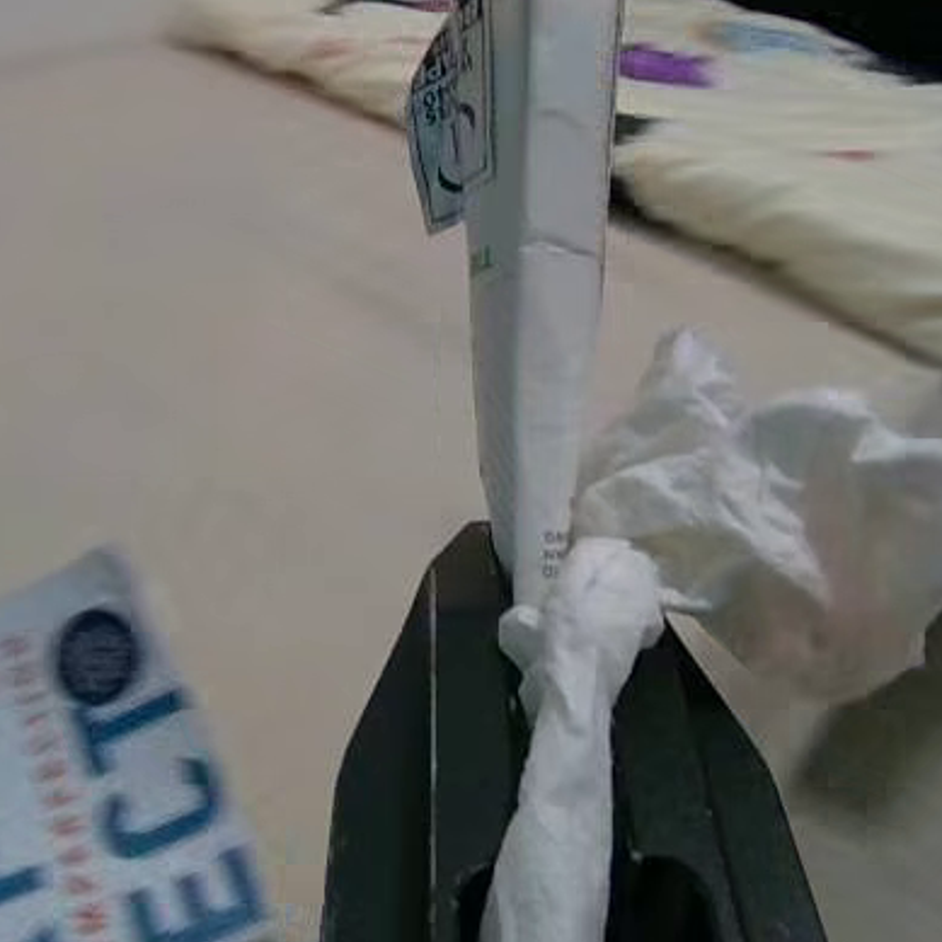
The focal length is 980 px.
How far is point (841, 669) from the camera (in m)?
0.088
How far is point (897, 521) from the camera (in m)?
0.084
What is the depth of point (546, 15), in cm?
8.7
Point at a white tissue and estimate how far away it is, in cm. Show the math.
Pixel: (814, 533)
Edge pixels: (635, 406), (936, 614)
Apparent span = sqrt((936 - 635)**2 + (614 - 406)**2) = 366 px
Physical span ~ 3.3 cm
Depth = focal length * physical span / apparent span = 980 * 3.3 / 366 = 8.8 cm
